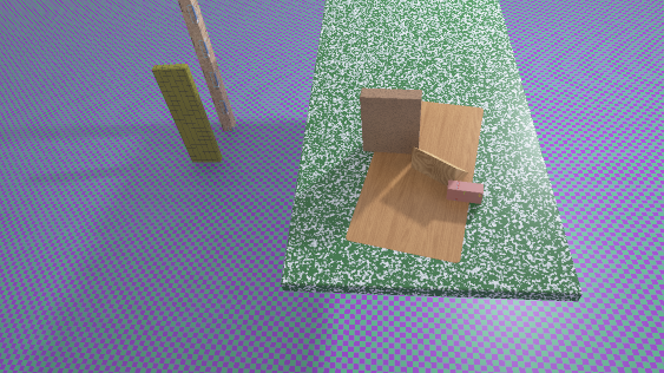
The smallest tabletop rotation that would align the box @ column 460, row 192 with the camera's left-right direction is 14 degrees.
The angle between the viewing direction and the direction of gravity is 40 degrees.
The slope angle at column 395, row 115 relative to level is 90 degrees.
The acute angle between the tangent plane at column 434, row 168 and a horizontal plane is 90 degrees.
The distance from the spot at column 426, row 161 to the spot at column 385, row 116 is 12.3 centimetres.
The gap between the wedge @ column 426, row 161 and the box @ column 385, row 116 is 0.9 centimetres.
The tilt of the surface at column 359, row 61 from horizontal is 0 degrees.
